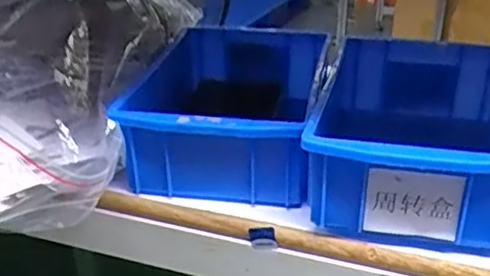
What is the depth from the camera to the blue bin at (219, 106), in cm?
48.3
